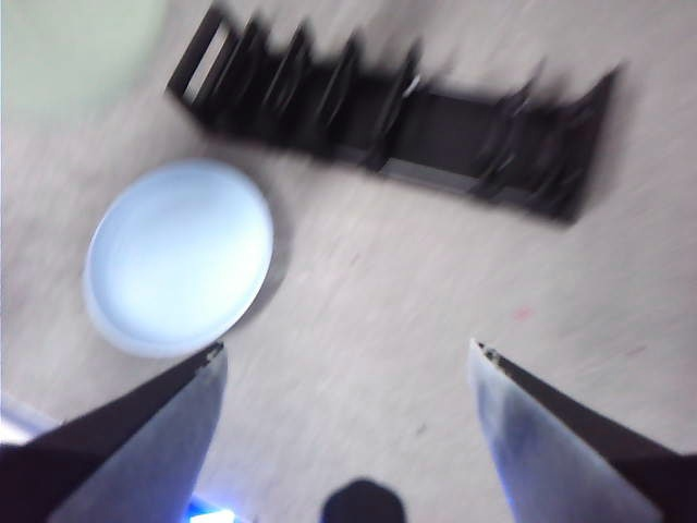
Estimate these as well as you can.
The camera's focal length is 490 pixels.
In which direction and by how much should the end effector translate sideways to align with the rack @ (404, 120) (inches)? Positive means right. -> 1.9
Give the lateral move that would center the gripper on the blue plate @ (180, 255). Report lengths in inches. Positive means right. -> -7.2
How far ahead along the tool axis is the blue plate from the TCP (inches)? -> 14.7
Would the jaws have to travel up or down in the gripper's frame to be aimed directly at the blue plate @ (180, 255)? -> down
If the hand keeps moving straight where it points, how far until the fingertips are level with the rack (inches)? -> 16.2
